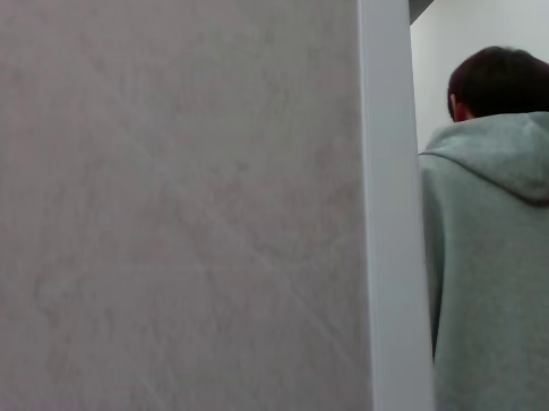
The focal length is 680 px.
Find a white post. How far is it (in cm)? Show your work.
Location: (383, 152)
Opposite edges: (360, 140), (415, 138)
Apparent span = √((415 − 360)² + (140 − 138)²) = 55 px
True span ≈ 6.2 cm
Distance from the camera = focal length × true span / apparent span = 680 × 6.2 / 55 = 76.7 cm
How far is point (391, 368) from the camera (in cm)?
64.6
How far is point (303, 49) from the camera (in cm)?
75.6
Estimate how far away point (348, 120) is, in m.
0.738
